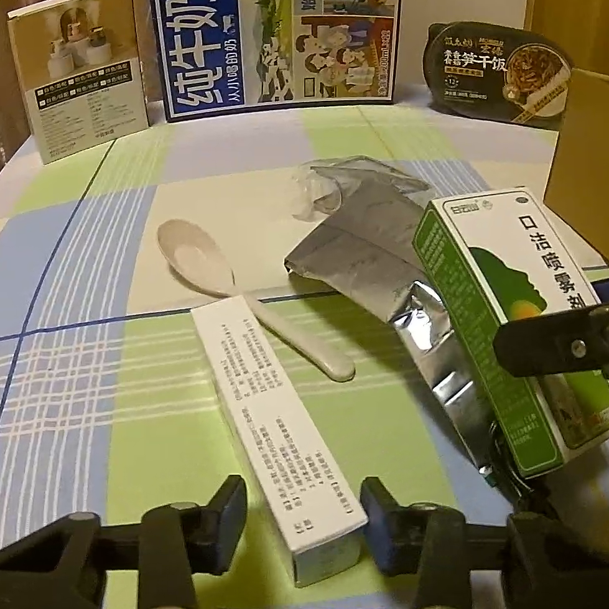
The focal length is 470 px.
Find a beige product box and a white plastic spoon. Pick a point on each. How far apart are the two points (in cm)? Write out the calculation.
Beige product box: pixel (319, 517), depth ~ 13.1 cm
White plastic spoon: pixel (195, 257), depth ~ 27.7 cm
Gap across the image ~ 13.5 cm
Depth gap = 27.7 - 13.1 = 14.6 cm
Distance = sqrt(gap across the image**2 + depth gap**2) = sqrt(13.5**2 + 14.6**2) = 19.9 cm
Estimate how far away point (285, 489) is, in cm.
13.8
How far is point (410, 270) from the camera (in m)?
0.207
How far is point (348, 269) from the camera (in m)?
0.222
